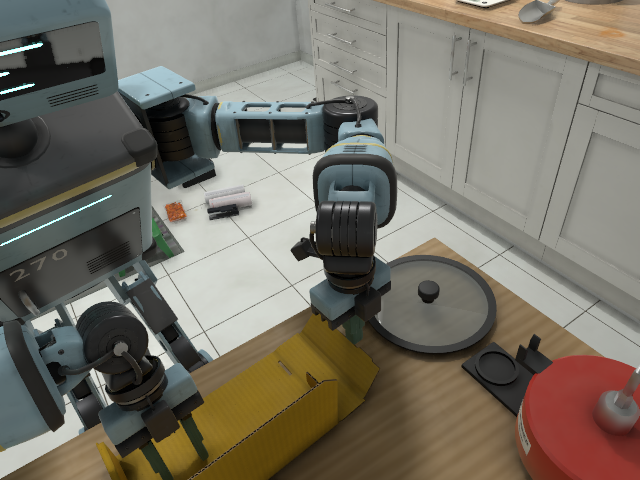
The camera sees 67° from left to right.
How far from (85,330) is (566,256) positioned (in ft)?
5.693

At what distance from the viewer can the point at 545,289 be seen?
6.221 ft

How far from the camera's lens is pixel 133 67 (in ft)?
10.833

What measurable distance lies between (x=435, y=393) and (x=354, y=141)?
387 millimetres

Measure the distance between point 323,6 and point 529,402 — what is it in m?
2.305

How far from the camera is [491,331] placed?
0.786 m

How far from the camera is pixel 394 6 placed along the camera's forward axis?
195.8cm

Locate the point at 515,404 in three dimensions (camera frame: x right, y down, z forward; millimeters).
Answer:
(274, 231, 678)

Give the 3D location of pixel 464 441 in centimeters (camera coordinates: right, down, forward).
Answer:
(19.5, 27.2, 65.2)

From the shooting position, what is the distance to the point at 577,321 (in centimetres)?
176.7

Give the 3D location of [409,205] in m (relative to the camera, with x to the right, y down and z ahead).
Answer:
(0.440, -0.170, 2.378)

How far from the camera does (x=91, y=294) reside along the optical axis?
6.815 ft

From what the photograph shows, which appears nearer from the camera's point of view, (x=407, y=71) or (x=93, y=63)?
(x=93, y=63)

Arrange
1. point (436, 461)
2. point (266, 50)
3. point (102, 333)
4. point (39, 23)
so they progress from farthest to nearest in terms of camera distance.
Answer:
point (266, 50)
point (436, 461)
point (102, 333)
point (39, 23)

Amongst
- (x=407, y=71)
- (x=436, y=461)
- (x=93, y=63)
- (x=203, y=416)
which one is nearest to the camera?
(x=93, y=63)

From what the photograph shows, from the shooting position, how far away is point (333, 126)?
0.811 m

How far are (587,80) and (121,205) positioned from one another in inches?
54.30

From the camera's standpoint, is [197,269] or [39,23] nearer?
[39,23]

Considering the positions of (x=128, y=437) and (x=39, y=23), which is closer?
(x=39, y=23)

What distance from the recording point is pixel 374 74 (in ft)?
7.636

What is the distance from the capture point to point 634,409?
0.543 m

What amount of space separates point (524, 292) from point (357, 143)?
1464 millimetres

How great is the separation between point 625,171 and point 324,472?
4.487 ft
